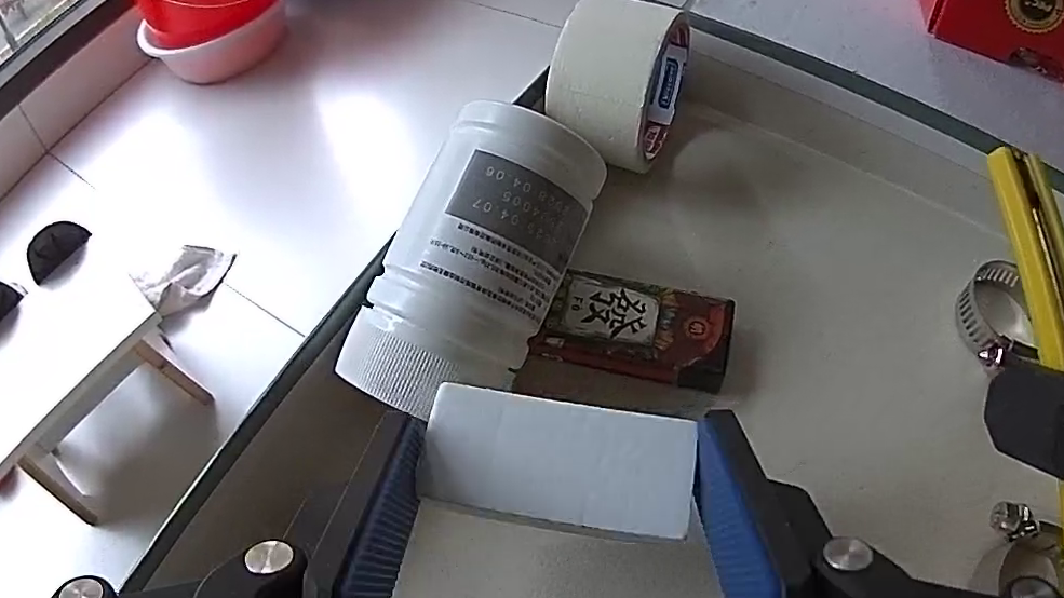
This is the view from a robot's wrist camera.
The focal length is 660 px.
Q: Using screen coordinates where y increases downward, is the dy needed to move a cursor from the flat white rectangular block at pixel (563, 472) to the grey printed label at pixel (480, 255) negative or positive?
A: Negative.
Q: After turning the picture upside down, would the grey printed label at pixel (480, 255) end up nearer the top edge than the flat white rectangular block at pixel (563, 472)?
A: No.
